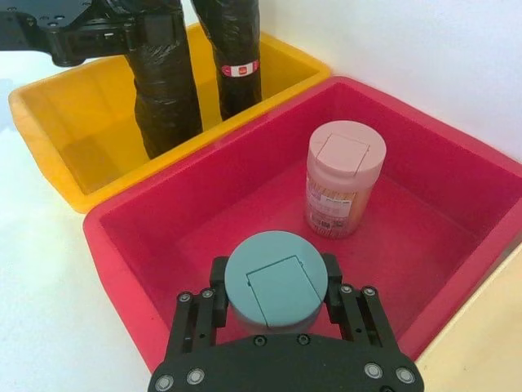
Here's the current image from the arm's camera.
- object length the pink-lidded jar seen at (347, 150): 3.5 in
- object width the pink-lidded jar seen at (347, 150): 1.7 in
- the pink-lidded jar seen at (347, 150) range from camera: 8.1 in
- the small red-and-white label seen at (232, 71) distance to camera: 11.4 in
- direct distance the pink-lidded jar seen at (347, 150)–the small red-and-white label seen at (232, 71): 5.6 in
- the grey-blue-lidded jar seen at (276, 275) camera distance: 5.7 in
